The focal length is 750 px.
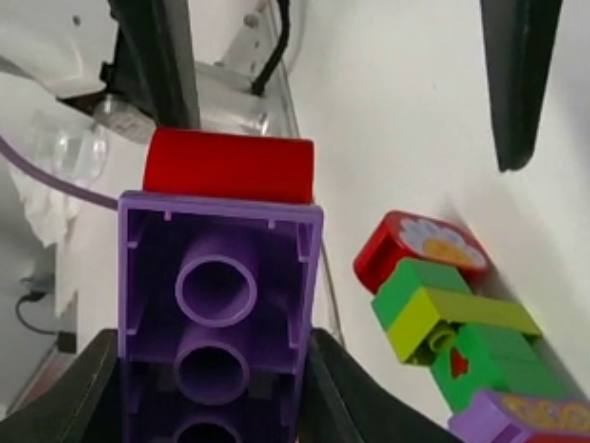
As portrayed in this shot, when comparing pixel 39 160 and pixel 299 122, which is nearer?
pixel 299 122

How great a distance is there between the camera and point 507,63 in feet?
0.575

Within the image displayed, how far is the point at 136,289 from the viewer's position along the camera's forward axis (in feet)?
0.408

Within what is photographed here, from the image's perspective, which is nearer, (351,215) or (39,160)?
(351,215)

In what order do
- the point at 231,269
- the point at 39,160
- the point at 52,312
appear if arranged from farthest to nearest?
the point at 52,312, the point at 39,160, the point at 231,269

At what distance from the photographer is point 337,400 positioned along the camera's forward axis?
0.345 ft

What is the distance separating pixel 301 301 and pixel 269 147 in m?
0.033

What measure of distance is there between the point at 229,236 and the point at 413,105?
1.185 feet

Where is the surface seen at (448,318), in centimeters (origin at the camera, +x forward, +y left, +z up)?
(32.6, -6.5, -4.2)

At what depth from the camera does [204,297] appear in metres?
0.123

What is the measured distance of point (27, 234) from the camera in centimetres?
135.1

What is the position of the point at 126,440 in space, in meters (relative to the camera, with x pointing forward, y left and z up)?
(0.126, 0.029, -0.038)

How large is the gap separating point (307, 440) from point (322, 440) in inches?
0.72

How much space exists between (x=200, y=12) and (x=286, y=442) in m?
0.705

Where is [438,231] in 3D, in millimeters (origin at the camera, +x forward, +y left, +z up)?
(387, -72, -5)

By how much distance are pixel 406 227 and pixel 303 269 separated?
256 millimetres

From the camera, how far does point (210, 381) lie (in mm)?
128

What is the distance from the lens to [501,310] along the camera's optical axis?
1.162 feet

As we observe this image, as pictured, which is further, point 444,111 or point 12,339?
point 12,339

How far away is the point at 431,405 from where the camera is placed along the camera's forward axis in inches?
15.86

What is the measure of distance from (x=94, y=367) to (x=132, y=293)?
1.4 cm

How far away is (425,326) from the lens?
1.082 feet

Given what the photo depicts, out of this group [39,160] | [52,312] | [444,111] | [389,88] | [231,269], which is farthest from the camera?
[52,312]
